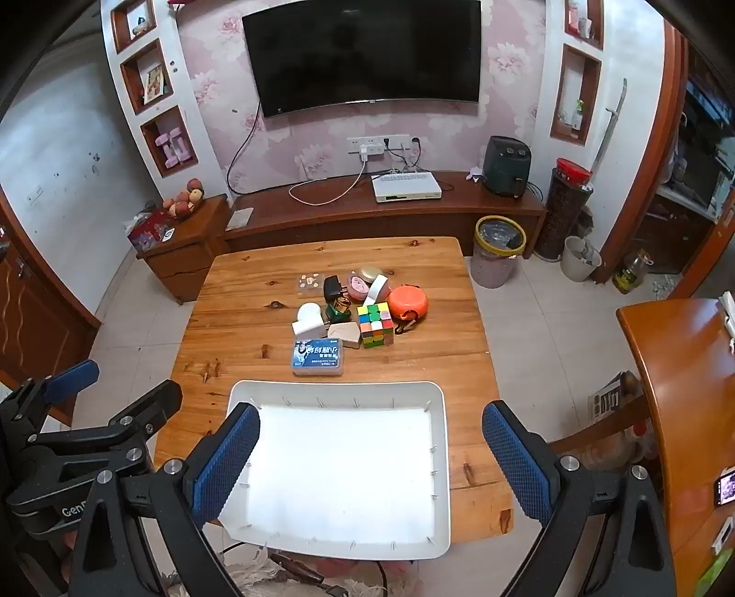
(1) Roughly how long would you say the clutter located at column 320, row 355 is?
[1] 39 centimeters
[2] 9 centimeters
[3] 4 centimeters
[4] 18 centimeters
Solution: 2
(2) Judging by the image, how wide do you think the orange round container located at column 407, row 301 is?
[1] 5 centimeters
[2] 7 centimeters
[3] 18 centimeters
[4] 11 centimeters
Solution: 2
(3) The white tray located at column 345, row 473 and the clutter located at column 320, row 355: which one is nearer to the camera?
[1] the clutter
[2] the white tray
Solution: 2
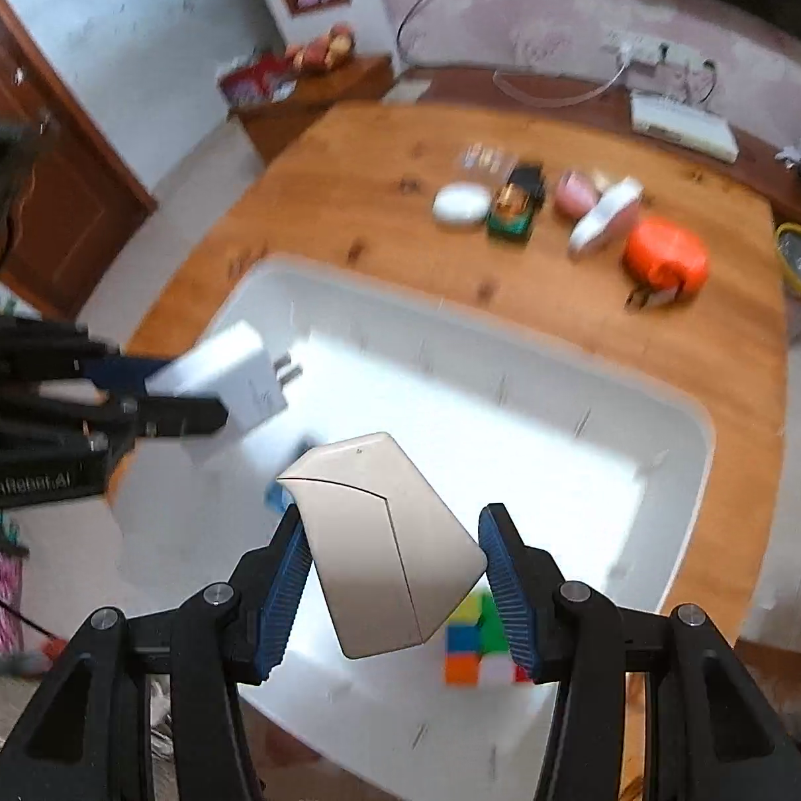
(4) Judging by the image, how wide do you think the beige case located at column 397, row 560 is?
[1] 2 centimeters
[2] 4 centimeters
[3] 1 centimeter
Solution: 2
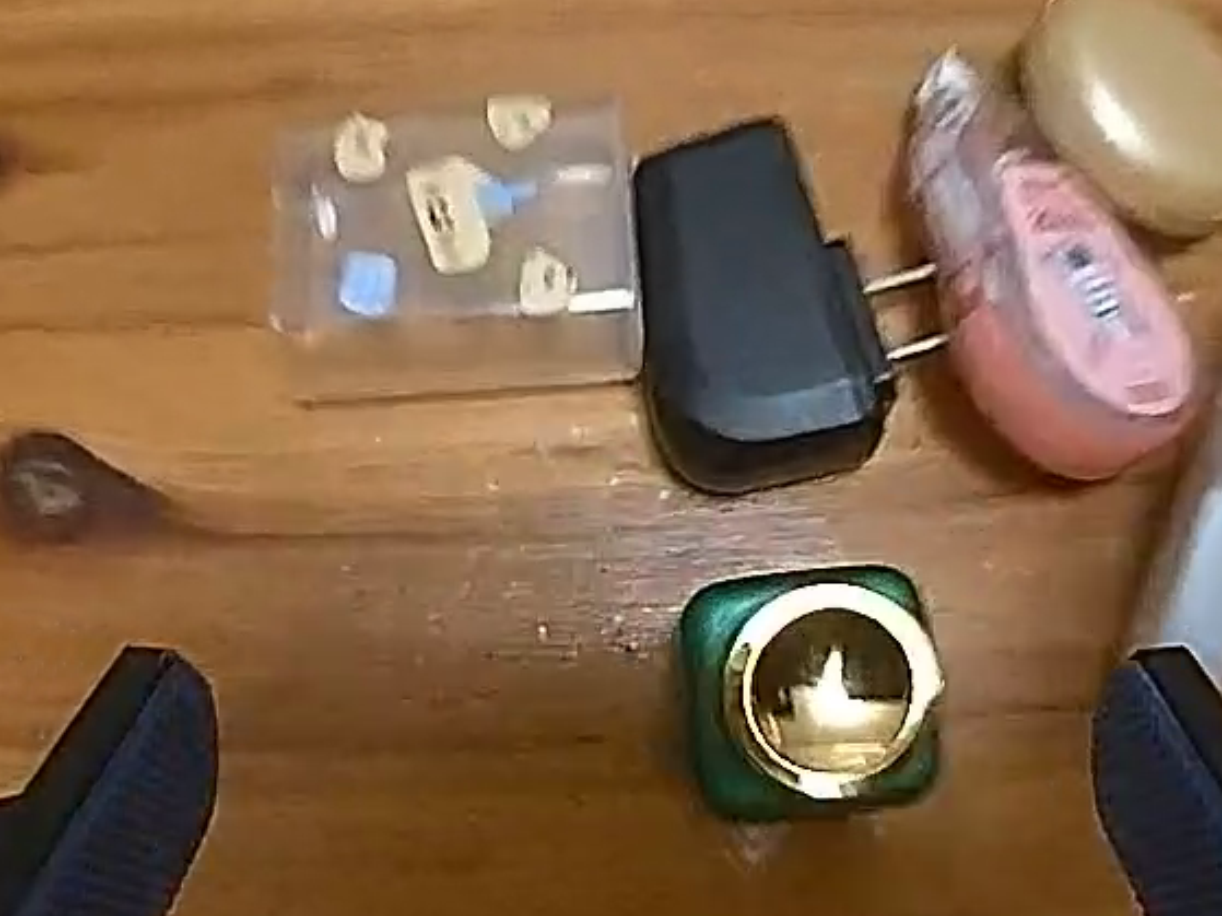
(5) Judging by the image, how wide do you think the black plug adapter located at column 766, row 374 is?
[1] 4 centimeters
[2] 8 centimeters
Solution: 1
